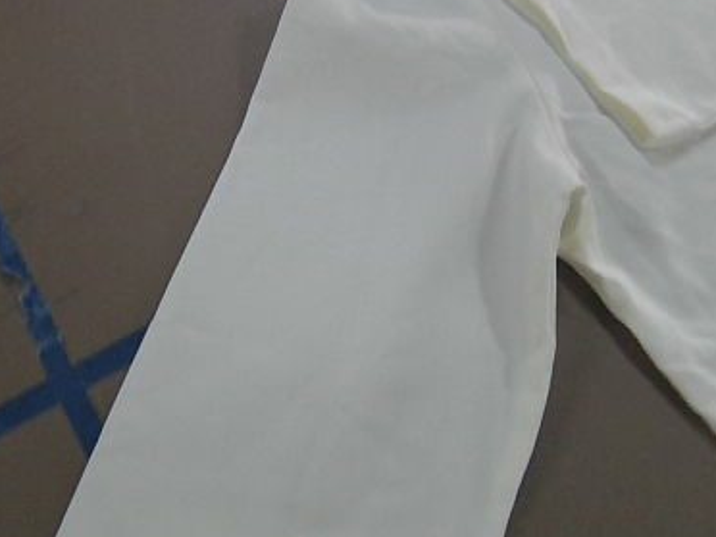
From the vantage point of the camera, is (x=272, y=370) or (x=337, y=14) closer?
(x=272, y=370)

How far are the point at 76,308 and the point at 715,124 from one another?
0.855 feet

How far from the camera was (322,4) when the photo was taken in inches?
15.36

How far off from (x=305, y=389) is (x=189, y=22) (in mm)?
176

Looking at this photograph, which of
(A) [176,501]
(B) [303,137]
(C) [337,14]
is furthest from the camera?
(C) [337,14]

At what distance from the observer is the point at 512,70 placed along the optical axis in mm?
374

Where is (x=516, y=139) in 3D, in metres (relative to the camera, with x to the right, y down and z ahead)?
(0.063, -0.051, 0.355)

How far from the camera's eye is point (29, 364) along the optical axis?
31.8 cm

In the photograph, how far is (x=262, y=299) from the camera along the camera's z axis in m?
0.328

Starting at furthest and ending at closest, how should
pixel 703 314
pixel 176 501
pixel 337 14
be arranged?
pixel 337 14
pixel 703 314
pixel 176 501

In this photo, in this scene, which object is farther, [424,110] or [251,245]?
[424,110]

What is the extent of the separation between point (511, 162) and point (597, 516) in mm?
136

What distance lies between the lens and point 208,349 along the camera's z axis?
319 millimetres

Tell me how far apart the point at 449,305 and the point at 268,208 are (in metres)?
0.079

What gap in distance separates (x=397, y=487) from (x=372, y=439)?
0.71 inches

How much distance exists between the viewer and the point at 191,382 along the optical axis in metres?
0.313

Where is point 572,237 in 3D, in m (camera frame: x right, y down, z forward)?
(0.082, -0.012, 0.341)

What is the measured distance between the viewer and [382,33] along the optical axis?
0.383 metres

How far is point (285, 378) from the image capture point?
12.39 inches

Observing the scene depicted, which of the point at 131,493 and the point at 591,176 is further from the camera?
the point at 591,176

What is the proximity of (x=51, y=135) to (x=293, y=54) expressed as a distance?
10.4 cm

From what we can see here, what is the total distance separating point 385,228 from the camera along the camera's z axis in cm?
34.1

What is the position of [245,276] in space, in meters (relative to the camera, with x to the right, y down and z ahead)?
(-0.042, 0.003, 0.332)
